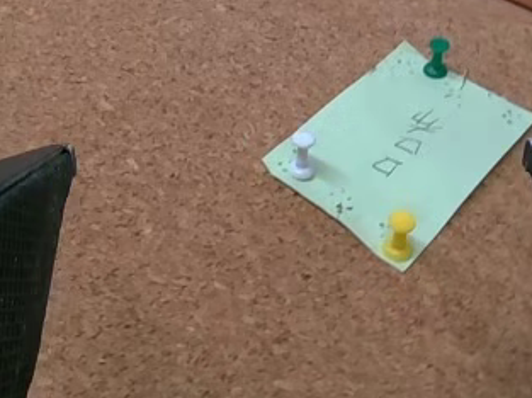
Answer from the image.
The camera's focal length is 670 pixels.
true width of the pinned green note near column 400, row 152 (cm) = 5.0
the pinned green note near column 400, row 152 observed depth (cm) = 19.3
